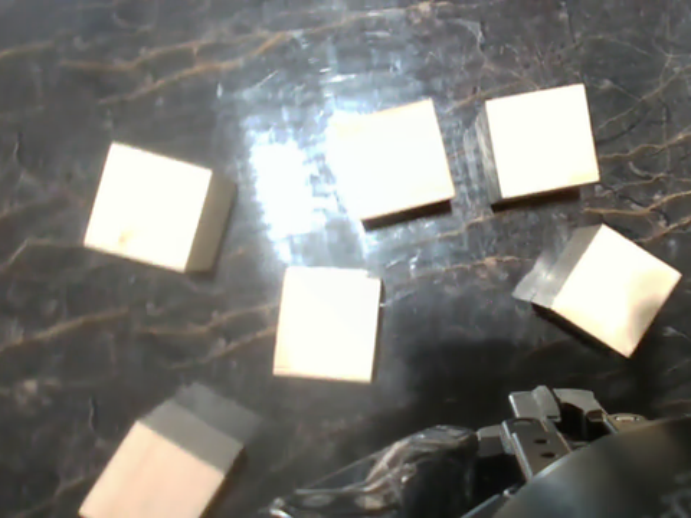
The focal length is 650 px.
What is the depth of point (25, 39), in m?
0.349
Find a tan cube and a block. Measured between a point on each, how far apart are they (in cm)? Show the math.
Tan cube: at (331, 295), depth ≈ 31.5 cm
Block: at (161, 206), depth ≈ 30.8 cm
Gap across the image ≈ 8.9 cm
Depth gap = 31.5 − 30.8 = 0.7 cm
Total distance = √(gap across the image² + depth gap²) = √(8.9² + 0.7²) = 8.9 cm
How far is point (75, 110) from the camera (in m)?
0.352
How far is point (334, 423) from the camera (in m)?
0.365
